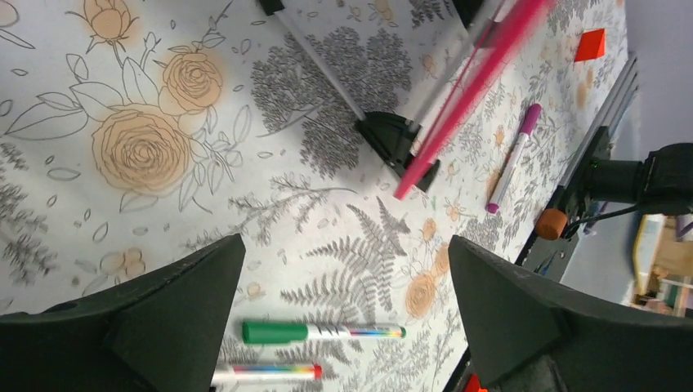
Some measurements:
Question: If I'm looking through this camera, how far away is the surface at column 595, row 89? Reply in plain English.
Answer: The surface at column 595, row 89 sits about 53.6 cm away.

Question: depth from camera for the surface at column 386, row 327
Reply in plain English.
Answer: Roughly 27.0 cm.

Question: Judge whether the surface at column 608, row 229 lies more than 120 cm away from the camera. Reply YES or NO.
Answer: NO.

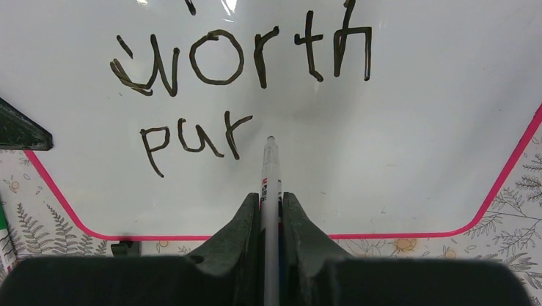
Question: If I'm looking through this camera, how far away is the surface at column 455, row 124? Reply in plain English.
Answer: The surface at column 455, row 124 sits about 20.6 cm away.

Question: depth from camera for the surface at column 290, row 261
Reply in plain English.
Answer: Roughly 7.8 cm.

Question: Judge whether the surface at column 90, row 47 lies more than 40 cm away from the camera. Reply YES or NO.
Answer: NO.

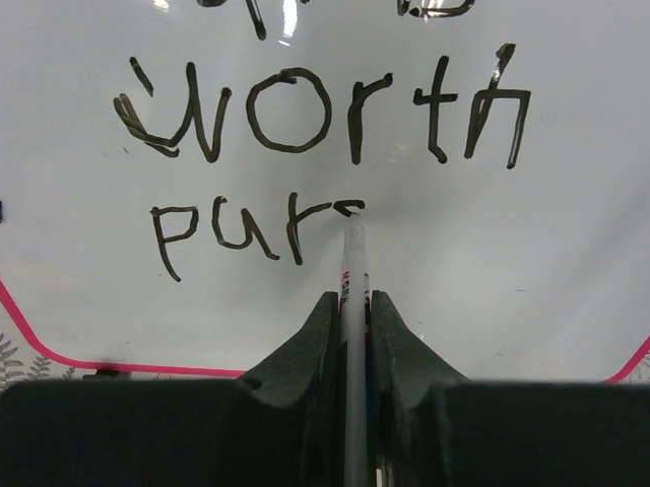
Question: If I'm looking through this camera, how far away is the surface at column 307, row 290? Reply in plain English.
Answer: The surface at column 307, row 290 sits about 21.9 cm away.

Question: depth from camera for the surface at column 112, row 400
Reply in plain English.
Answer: Roughly 3.5 cm.

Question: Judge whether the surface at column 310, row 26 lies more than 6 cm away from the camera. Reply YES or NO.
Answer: YES.

